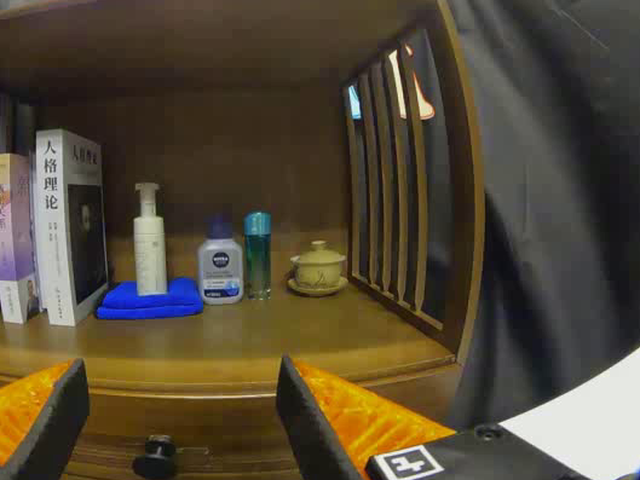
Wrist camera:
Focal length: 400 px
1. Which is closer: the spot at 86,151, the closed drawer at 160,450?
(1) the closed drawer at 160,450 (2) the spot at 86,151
1
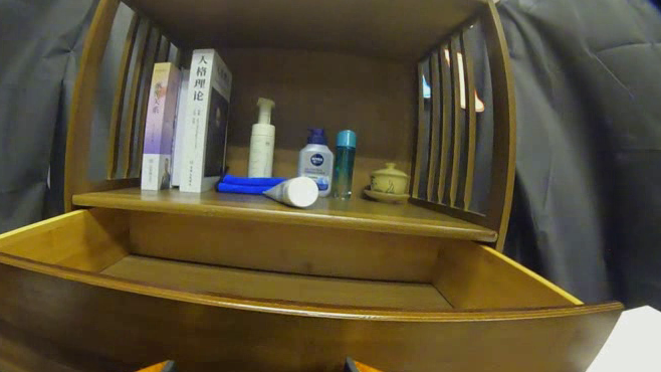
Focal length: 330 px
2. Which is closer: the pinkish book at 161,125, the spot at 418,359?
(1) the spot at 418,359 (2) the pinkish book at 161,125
1
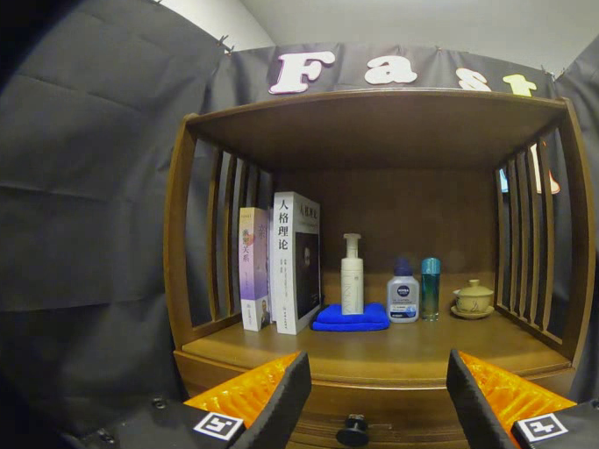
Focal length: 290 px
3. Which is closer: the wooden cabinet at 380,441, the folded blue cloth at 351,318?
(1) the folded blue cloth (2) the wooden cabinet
2
